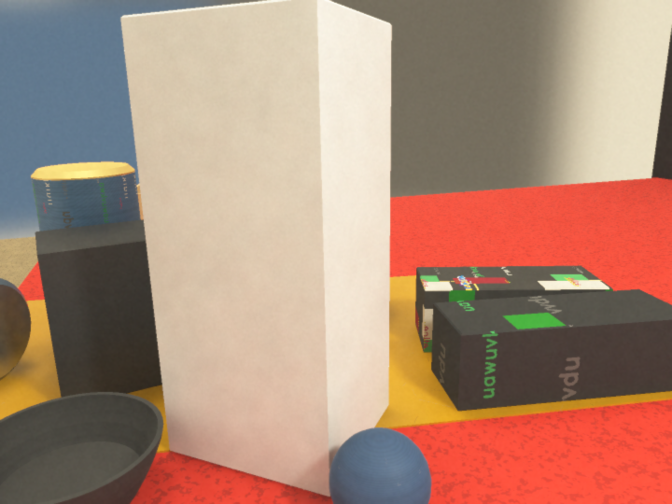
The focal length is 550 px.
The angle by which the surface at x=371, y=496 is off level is 66 degrees.
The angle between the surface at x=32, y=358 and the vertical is 90 degrees.
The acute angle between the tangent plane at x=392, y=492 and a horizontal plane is 63 degrees.
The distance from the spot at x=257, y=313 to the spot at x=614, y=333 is 197 mm.
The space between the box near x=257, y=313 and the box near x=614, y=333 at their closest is 35 mm.
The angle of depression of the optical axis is 15 degrees.
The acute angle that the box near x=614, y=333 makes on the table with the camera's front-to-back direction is 83 degrees.
